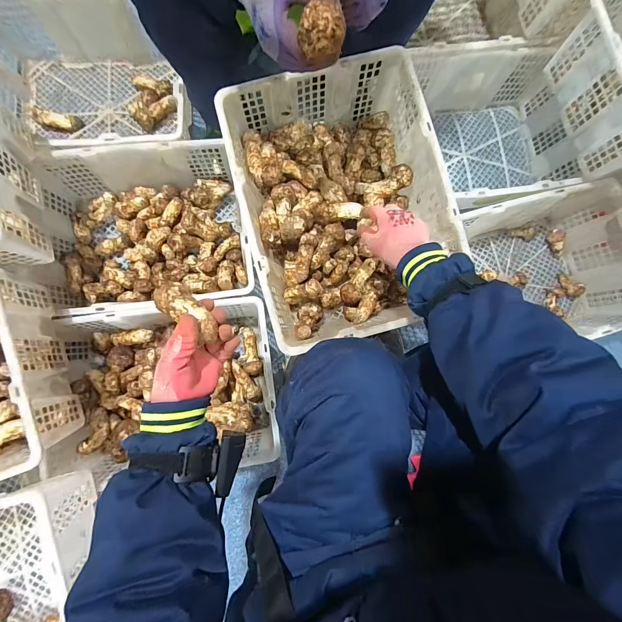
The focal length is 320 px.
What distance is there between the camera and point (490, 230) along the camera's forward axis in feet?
2.80

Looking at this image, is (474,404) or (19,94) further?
(19,94)

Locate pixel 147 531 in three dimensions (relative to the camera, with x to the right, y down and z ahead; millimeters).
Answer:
(-146, 197, 285)

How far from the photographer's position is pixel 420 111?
0.54 metres

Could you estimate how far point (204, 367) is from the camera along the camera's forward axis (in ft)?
1.33

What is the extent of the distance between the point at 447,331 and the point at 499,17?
103.5cm

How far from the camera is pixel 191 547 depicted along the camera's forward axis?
0.30 meters

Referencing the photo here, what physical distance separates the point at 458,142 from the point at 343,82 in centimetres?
45.5

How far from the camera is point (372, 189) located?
0.63 metres

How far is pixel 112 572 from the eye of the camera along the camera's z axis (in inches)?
10.65

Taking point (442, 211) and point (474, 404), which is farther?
point (442, 211)

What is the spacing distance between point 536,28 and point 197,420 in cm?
102.1

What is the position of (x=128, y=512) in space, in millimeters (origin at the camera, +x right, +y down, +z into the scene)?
(-165, 182, 288)

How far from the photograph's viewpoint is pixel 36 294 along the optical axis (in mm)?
610

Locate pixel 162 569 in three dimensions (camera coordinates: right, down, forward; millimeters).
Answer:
(-132, 229, 283)

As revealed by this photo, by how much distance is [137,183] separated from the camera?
0.78 meters

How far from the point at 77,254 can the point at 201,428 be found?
0.68 meters

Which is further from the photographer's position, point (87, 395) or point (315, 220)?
point (87, 395)

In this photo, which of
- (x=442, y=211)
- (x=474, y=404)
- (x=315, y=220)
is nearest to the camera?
(x=474, y=404)

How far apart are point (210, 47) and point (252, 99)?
0.10 m

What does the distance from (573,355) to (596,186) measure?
72.3cm

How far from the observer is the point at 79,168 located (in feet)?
2.41

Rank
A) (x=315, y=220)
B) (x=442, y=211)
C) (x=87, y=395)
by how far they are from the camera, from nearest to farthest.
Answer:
(x=442, y=211), (x=315, y=220), (x=87, y=395)
